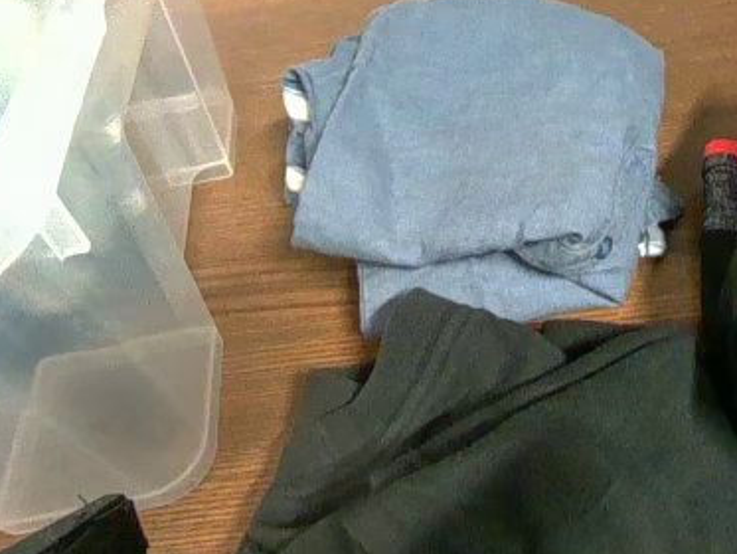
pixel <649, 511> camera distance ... 0.157 m.
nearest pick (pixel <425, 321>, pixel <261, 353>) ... Pixel <425, 321>.
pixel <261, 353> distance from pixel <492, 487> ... 0.131 m.
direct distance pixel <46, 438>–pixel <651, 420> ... 0.170 m.
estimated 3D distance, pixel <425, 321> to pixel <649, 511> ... 0.091 m.
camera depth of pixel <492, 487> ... 0.163 m.
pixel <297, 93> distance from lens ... 0.288 m.
